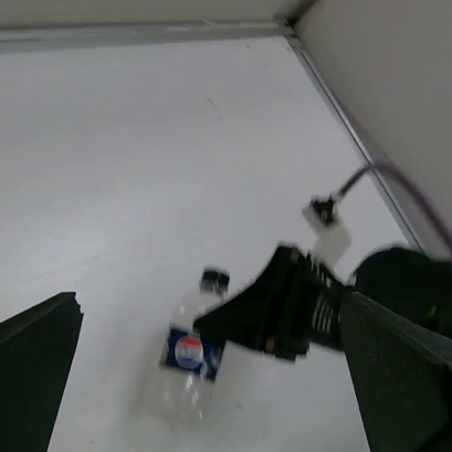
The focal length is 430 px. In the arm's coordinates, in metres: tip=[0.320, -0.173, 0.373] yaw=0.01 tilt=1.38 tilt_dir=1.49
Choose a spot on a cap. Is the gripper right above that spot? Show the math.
Cap: at (213, 275)
Going straight down, the gripper lands at: (62, 413)
Offset right in the picture: about 0.126 m
Offset up in the picture: about 0.144 m
Picture right, in the arm's axes = (cos(yaw), sin(yaw)) = (cos(0.01), sin(0.01)) = (1.000, 0.010)
Picture up, in the arm's axes = (-sin(yaw), cos(yaw)) = (-0.010, 1.000)
Move = offset right * picture right + offset up * picture up = 0.126 * (1.000, 0.010) + 0.144 * (-0.010, 1.000) = (0.125, 0.145) m
Target = tip + move = (0.320, -0.173) + (0.125, 0.145) = (0.445, -0.028) m
Length of the move = sqrt(0.125^2 + 0.145^2) = 0.191 m
Lined up (within 0.02 m)? 0.191 >= 0.02, so no
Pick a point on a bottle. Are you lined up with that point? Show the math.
Bottle: at (184, 379)
Going straight down, the gripper lands at: (62, 413)
Offset right in the picture: about 0.103 m
Offset up in the picture: about 0.032 m
Picture right, in the arm's axes = (cos(yaw), sin(yaw)) = (cos(0.01), sin(0.01)) = (1.000, 0.010)
Picture up, in the arm's axes = (-sin(yaw), cos(yaw)) = (-0.010, 1.000)
Move = offset right * picture right + offset up * picture up = 0.103 * (1.000, 0.010) + 0.032 * (-0.010, 1.000) = (0.103, 0.033) m
Target = tip + move = (0.320, -0.173) + (0.103, 0.033) = (0.423, -0.140) m
Length of the move = sqrt(0.103^2 + 0.033^2) = 0.108 m
Lined up (within 0.02 m)? 0.108 >= 0.02, so no
